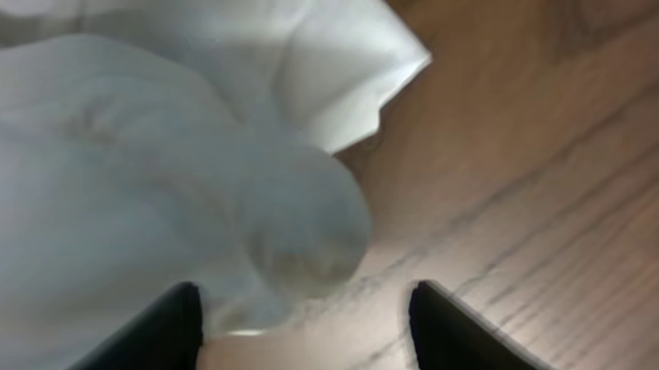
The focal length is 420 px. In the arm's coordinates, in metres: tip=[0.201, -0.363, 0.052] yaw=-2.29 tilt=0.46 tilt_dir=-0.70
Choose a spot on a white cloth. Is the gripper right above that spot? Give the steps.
White cloth: at (111, 173)
Going straight down, the gripper lands at: (304, 252)
Offset right in the picture ≈ -0.068 m
Offset up in the picture ≈ 0.027 m
Picture right, in the arm's axes = (cos(yaw), sin(yaw)) = (cos(-2.29), sin(-2.29)) = (-0.659, -0.752)
Picture up, in the arm's axes = (-sin(yaw), cos(yaw)) = (0.752, -0.659)
Move = offset right · picture right + offset up · picture up = -0.068 · (-0.659, -0.752) + 0.027 · (0.752, -0.659) = (0.065, 0.033) m
Target = tip + move = (0.201, -0.363) + (0.065, 0.033) = (0.266, -0.330) m
Length of the move = √(0.065² + 0.033²) = 0.073 m
Lined up (within 0.02 m)? 0.073 ≥ 0.02, so no
